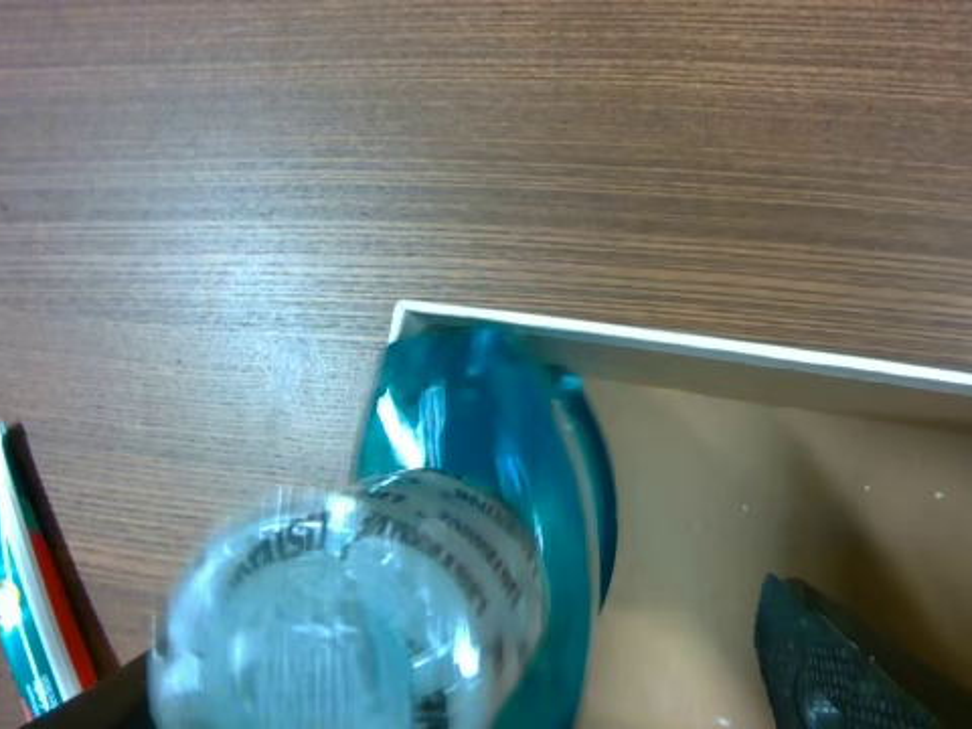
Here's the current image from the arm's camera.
how much do we translate the arm in the plane perpendicular to the gripper's axis to target the teal laminate toothpaste tube @ (49, 659)
Give it in inches. Positive means left and down.
6.9, 4.7
